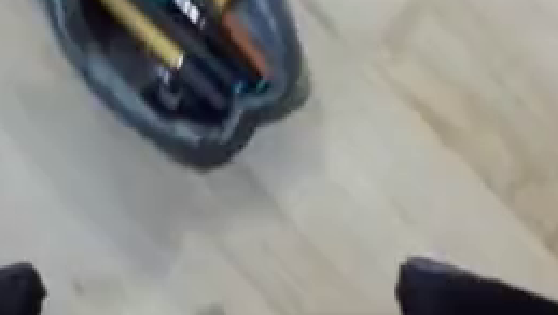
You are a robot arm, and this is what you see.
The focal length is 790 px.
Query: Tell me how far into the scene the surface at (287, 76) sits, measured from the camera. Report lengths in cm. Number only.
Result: 42.1
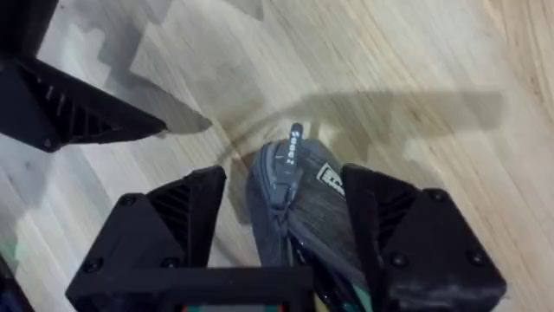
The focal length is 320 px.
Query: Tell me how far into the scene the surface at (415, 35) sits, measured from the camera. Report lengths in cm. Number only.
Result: 25.0
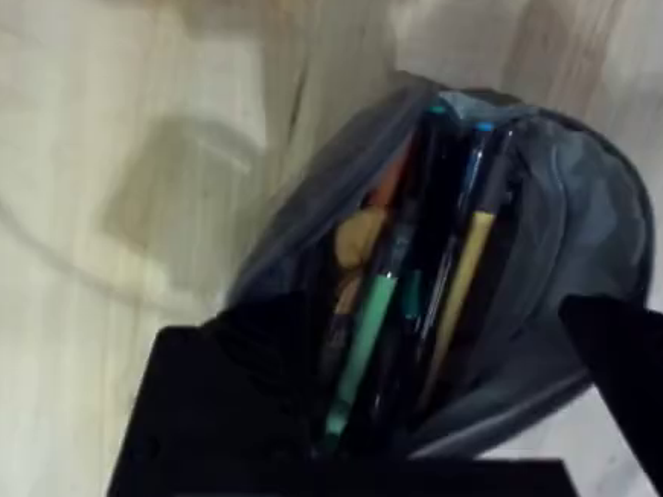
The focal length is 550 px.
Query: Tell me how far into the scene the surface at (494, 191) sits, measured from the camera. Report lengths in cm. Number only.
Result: 23.0
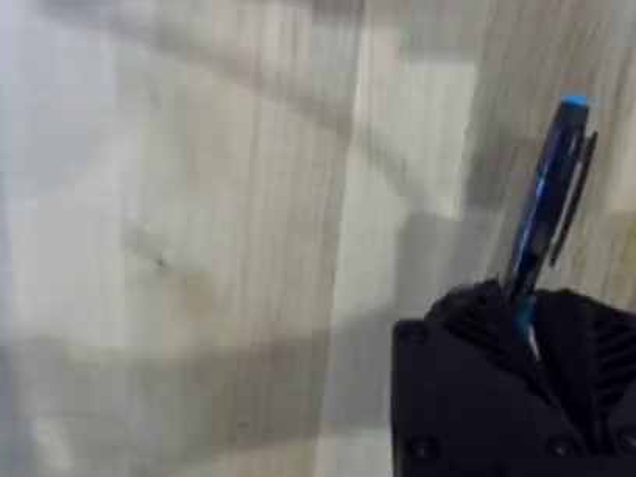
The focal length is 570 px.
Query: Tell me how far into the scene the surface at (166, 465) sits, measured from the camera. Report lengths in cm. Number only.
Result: 28.8
